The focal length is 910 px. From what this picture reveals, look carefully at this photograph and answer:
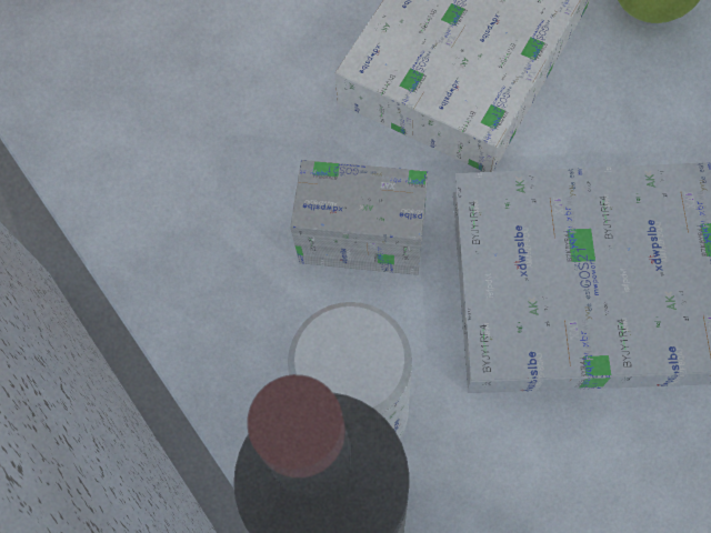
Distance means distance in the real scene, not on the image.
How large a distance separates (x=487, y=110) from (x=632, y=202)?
11.6 centimetres

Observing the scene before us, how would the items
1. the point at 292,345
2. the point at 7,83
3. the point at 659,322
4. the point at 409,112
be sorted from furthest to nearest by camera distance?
the point at 7,83 > the point at 409,112 > the point at 659,322 > the point at 292,345

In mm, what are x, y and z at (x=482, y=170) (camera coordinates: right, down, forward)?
(91, -69, 649)

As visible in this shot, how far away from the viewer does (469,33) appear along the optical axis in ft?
2.119

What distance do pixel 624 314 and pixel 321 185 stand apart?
0.210 metres

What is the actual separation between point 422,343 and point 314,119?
190 mm

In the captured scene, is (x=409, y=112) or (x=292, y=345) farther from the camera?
(x=409, y=112)

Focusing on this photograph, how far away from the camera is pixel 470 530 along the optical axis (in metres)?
0.559

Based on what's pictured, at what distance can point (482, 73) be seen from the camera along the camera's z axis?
633 millimetres

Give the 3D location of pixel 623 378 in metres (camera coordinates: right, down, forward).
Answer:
(0.167, 0.070, 0.566)

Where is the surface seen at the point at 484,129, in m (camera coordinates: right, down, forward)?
(0.088, -0.093, 0.617)

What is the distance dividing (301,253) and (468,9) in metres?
0.217

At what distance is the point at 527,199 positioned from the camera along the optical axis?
609 mm

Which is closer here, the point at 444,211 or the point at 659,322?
the point at 659,322

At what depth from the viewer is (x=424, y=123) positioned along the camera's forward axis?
63.4 centimetres

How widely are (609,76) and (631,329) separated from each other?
21.0 centimetres

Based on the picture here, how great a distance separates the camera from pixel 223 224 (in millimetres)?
643

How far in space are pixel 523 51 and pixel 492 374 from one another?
0.233 metres

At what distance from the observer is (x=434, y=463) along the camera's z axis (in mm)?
575

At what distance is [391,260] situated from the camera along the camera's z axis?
60.3cm

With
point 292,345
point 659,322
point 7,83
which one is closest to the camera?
point 292,345

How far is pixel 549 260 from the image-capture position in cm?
59.2
